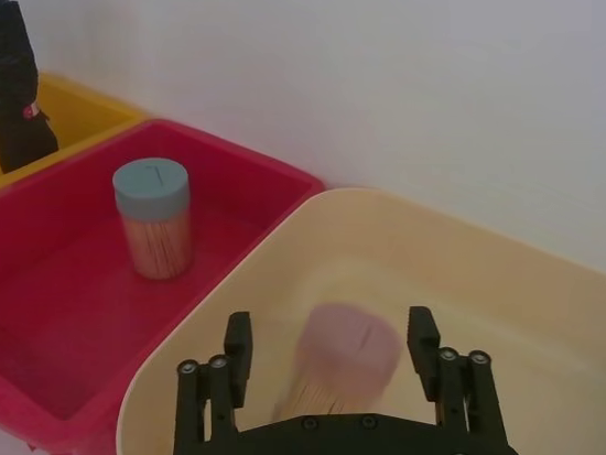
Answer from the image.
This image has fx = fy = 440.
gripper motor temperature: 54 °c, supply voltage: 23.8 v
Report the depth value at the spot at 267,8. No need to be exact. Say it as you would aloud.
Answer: Three hundred four millimetres.
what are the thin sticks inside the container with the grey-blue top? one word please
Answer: toothpicks
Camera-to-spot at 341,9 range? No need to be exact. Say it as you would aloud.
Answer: Two hundred eighty millimetres.
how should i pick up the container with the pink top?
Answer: grip its sides gently, keep it upright
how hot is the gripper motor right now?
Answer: 54 °c
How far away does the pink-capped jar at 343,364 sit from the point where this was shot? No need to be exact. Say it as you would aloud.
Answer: Two hundred ninety-three millimetres.
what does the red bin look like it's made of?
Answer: smooth plastic
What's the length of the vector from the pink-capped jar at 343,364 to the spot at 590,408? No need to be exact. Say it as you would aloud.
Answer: One hundred seventy-one millimetres.
